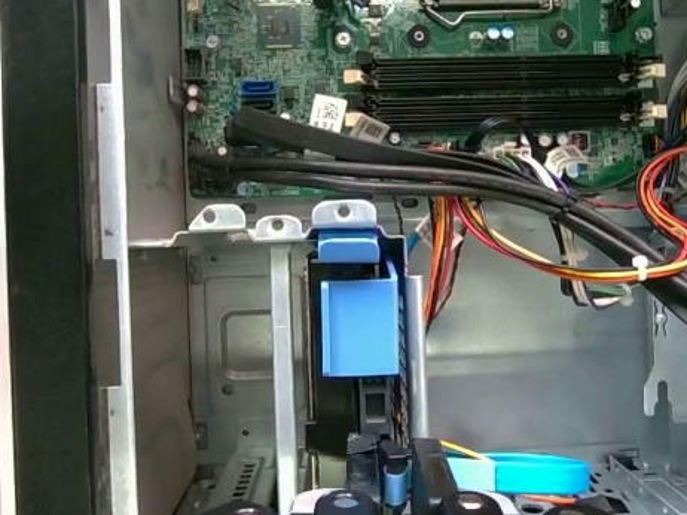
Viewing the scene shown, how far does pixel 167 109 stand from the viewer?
273mm

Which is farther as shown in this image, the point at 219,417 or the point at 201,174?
the point at 219,417

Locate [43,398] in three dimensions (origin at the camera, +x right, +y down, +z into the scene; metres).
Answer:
(-0.072, 0.034, 0.144)

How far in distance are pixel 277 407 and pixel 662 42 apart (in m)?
0.29

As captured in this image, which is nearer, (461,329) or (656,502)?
(656,502)

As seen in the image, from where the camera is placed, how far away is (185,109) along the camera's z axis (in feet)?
0.97

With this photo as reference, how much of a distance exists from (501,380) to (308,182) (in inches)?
6.43

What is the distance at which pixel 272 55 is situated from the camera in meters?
0.30

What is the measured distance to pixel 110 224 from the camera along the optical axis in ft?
0.49

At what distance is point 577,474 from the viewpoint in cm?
16.9

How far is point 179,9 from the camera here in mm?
294

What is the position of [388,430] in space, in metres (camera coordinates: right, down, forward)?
(0.013, 0.049, 0.167)

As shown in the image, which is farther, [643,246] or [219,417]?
[219,417]

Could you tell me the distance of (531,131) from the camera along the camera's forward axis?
0.954ft

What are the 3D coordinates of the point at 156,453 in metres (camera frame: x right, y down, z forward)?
(-0.074, 0.078, 0.240)

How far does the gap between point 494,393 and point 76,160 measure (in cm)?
24.9

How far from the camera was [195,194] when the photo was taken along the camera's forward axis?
0.30 meters

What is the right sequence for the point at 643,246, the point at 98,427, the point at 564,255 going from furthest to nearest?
the point at 564,255
the point at 643,246
the point at 98,427

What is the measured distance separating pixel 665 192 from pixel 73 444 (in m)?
0.28

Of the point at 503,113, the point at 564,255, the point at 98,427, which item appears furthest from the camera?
the point at 503,113

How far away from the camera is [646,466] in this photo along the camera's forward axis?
0.32 m

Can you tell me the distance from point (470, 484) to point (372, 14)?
9.09 inches

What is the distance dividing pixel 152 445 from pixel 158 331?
0.158ft
